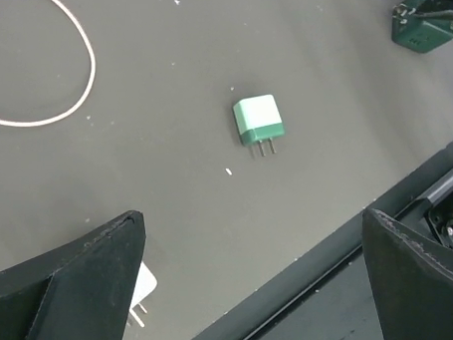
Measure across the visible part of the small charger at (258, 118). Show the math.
Actual span ≈ 4.9 cm
Opposite edges: (253, 96), (264, 143)
Span in pixels = √((264 - 253)² + (143 - 96)²) = 48 px
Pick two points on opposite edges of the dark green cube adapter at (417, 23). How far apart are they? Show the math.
Actual span ≈ 7.6 cm
Opposite edges: (402, 1), (434, 48)
Span in pixels = √((434 - 402)² + (48 - 1)²) = 57 px
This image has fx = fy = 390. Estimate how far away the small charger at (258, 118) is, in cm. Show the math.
Depth = focal length × actual span / span in pixels = 390 × 4.9 / 48 = 39.8 cm
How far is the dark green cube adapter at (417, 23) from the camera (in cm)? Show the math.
Depth = focal length × actual span / span in pixels = 390 × 7.6 / 57 = 52.0 cm
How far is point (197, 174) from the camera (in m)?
0.389
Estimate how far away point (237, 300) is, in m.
0.387
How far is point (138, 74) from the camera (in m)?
0.380
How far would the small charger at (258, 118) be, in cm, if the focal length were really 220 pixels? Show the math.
Depth = focal length × actual span / span in pixels = 220 × 4.9 / 48 = 22.5 cm
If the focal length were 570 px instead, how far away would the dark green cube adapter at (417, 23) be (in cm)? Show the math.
Depth = focal length × actual span / span in pixels = 570 × 7.6 / 57 = 76.0 cm
